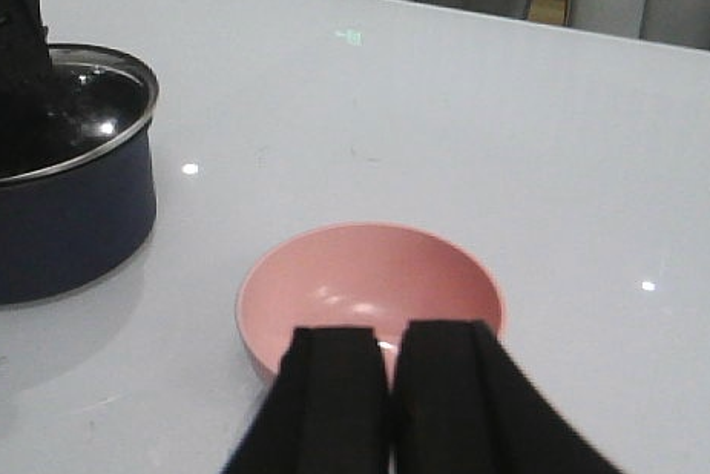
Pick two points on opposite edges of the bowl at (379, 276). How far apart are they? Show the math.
Actual span: about 13.3 cm
Edges: (236, 304), (499, 294)
Span in pixels = sqrt((499 - 236)^2 + (304 - 294)^2) = 263 px
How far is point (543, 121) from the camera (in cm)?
68.5
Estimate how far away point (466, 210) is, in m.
0.555
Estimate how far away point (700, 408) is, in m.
0.402
